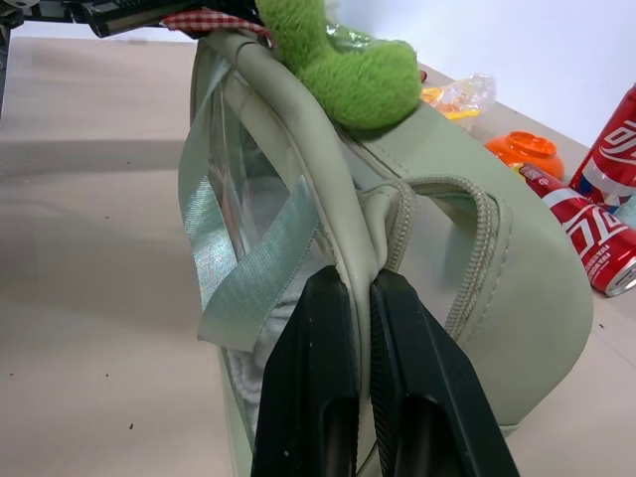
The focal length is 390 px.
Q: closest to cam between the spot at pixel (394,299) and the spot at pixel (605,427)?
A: the spot at pixel (394,299)
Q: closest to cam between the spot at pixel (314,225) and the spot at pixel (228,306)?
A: the spot at pixel (314,225)
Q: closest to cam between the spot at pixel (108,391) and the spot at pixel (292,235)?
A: the spot at pixel (292,235)
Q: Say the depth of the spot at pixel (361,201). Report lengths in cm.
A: about 10.8 centimetres
